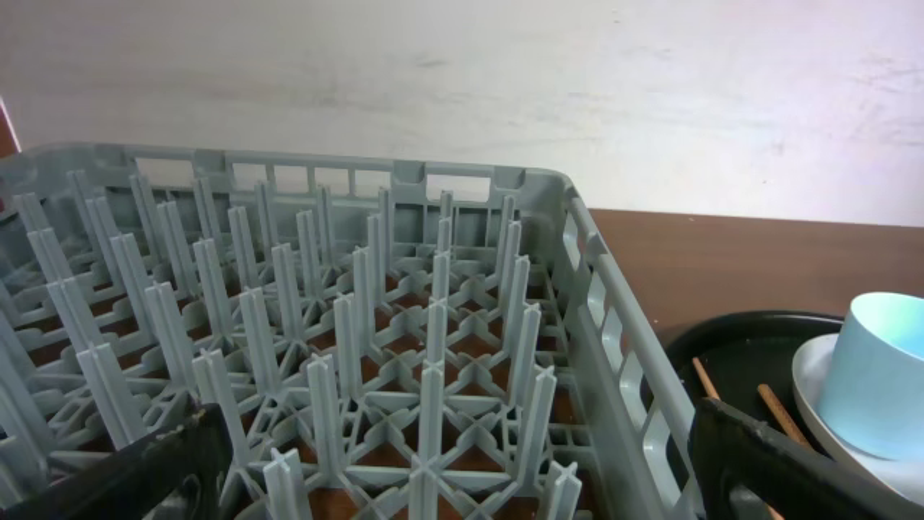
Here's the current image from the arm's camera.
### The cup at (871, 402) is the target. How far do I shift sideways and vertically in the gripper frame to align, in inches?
You'd move 9.8 inches right and 5.1 inches down.

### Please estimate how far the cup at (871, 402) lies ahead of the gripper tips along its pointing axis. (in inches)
I'd say 5.8 inches.

